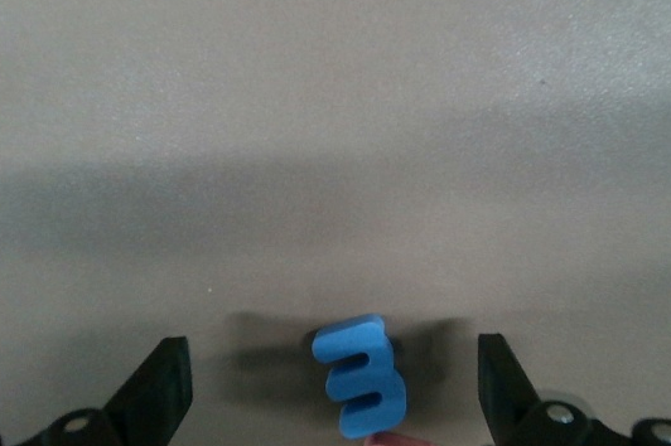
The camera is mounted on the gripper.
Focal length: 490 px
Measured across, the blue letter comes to 2.4 cm.
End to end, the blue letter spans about 3.8 cm.
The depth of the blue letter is 15.9 cm.
